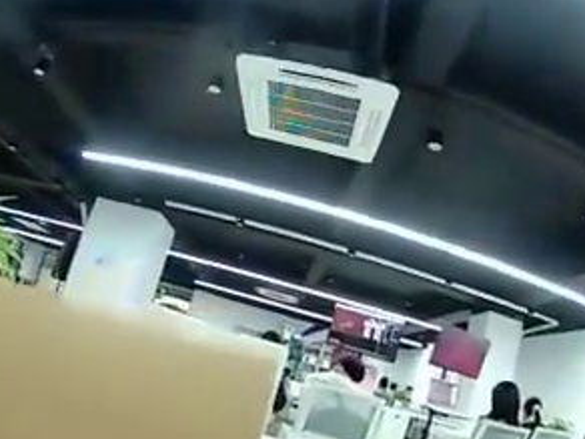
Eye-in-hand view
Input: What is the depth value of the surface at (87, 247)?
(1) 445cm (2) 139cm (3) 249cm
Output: (1)
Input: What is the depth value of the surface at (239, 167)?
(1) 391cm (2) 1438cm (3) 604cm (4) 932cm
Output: (1)
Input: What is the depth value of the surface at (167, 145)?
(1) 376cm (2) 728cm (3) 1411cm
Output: (1)
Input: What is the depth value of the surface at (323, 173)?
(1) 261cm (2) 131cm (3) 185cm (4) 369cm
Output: (4)
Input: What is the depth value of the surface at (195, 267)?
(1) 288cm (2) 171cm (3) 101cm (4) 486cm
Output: (4)
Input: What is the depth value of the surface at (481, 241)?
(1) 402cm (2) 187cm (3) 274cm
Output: (1)
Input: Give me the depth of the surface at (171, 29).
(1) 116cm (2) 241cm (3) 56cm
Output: (2)
